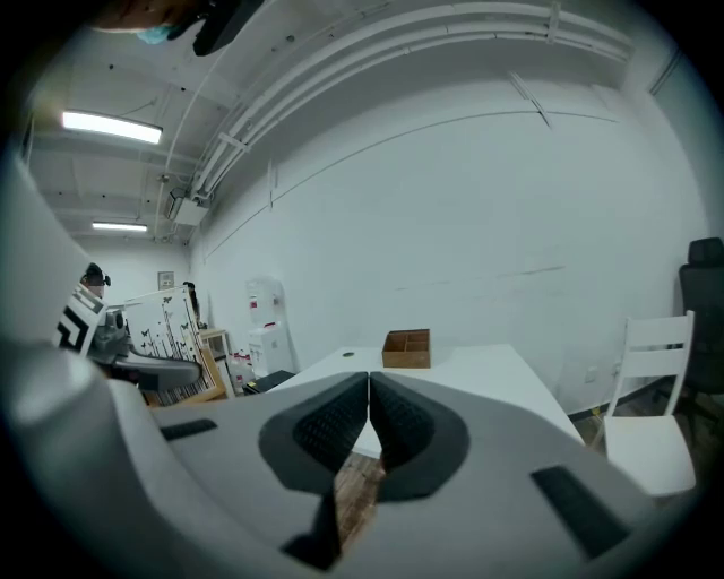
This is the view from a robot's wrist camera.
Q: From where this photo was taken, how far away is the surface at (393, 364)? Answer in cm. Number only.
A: 67.6
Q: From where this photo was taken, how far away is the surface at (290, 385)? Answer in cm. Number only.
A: 60.3
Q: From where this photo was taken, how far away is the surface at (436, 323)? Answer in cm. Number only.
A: 97.7
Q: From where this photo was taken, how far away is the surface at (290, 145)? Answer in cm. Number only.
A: 151.7
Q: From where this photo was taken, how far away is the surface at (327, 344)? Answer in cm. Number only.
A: 134.8
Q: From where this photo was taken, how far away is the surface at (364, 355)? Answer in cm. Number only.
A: 85.4
